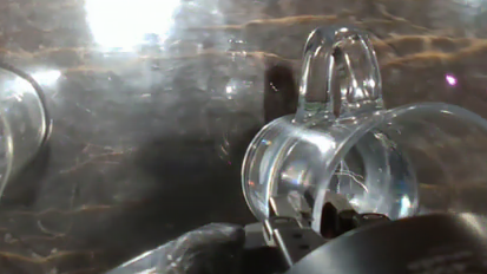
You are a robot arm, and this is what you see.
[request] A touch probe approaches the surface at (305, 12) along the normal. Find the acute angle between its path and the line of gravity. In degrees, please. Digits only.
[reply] 0
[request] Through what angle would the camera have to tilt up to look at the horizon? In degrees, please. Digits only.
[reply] 76
